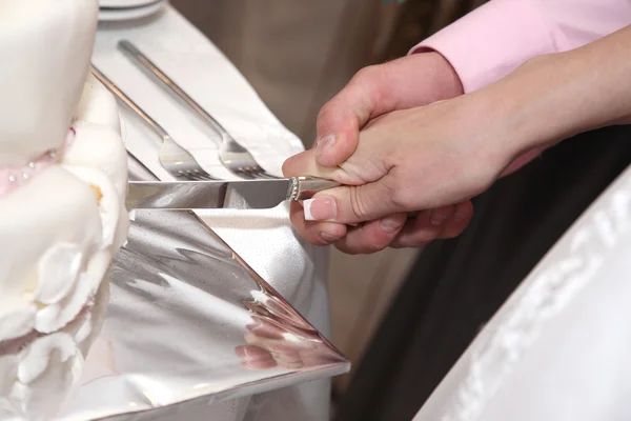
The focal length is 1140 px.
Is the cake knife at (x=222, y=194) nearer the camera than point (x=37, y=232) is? no
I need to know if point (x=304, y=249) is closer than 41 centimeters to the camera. no
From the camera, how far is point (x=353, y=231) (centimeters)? roughly 77.6 centimeters
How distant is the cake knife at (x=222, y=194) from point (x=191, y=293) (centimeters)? roughly 7.4 centimeters
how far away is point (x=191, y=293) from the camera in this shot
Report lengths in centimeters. roughly 62.9 centimeters
